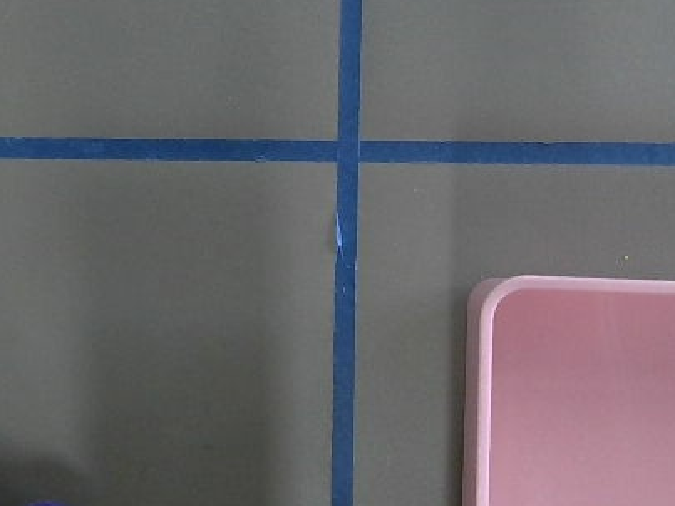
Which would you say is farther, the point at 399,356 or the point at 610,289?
the point at 399,356

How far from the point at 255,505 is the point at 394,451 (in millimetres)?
70

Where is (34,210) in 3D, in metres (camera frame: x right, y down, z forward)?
(-0.145, -0.020, 0.366)

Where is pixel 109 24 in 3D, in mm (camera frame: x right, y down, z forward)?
(-108, -109, 360)

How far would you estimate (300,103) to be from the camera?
35.8 cm

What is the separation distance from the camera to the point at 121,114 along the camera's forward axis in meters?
0.36

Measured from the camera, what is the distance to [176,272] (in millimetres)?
365

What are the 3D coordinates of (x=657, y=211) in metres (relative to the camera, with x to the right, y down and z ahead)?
(0.145, -0.019, 0.354)

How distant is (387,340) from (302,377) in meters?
0.04

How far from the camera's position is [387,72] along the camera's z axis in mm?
356

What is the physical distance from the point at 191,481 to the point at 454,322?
14.4 cm

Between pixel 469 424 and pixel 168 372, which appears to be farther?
pixel 168 372

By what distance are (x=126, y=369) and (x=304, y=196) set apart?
0.384ft

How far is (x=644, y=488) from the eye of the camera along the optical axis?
1.171ft

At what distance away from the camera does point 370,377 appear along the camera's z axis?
14.33 inches

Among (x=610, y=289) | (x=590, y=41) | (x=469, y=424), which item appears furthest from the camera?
(x=590, y=41)

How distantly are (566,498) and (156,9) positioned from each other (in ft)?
0.96

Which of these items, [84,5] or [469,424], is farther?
[84,5]

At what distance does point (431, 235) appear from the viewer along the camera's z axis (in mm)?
359

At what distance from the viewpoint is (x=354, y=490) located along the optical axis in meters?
0.37

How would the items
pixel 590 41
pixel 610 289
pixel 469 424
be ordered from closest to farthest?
pixel 610 289
pixel 469 424
pixel 590 41

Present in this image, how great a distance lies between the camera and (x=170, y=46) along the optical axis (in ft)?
1.18

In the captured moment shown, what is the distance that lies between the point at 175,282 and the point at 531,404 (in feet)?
0.57
